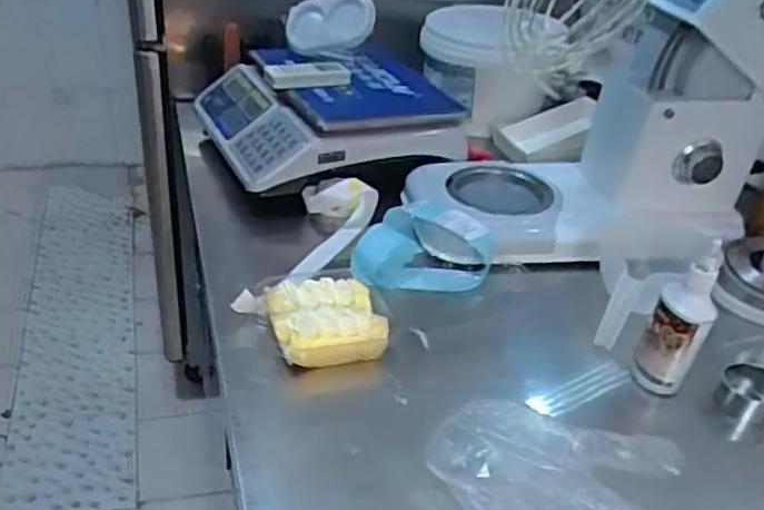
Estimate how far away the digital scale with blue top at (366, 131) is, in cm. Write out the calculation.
Edges: (215, 146), (459, 104)
Physical size ≈ 38.1 cm
Apparent size = √((459 - 215)² + (146 - 104)²) = 248 px
Focal length ≈ 710 px
Depth = focal length · physical size / apparent size = 710 · 38.1 / 248 = 109.1 cm
